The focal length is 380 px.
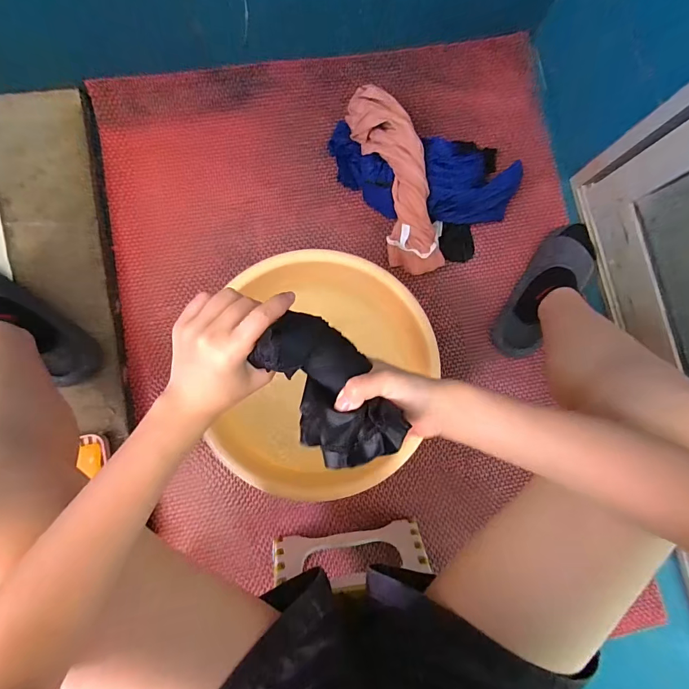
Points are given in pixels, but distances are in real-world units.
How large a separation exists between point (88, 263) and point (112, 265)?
0.037 meters

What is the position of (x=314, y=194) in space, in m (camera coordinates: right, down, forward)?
(-0.055, -0.280, 0.718)

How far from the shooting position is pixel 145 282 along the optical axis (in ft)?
2.274

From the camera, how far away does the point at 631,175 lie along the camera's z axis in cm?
63.2

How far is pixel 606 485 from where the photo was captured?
10.82 inches

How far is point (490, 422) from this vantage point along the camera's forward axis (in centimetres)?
32.0

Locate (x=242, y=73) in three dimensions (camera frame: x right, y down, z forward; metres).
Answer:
(-0.194, -0.517, 0.732)

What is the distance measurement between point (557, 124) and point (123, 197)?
837mm

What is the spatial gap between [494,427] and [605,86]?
2.181 ft

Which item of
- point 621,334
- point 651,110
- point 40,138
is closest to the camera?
point 621,334

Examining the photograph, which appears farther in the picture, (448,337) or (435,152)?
(448,337)

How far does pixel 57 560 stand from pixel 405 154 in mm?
648

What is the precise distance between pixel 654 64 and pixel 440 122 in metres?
0.321

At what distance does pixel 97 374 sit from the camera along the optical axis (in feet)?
1.998

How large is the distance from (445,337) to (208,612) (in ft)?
1.793

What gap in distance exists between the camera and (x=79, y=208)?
0.650 meters

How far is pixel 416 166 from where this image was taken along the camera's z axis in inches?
24.45

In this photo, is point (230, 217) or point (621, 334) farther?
point (230, 217)

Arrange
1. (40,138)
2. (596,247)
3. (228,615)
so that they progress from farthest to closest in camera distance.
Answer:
(596,247) > (40,138) > (228,615)

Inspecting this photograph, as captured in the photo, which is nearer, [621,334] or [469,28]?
[621,334]

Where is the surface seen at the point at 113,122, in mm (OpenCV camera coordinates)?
(-417, -400, 692)

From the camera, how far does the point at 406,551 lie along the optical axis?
59.0 cm

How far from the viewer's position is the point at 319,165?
723mm
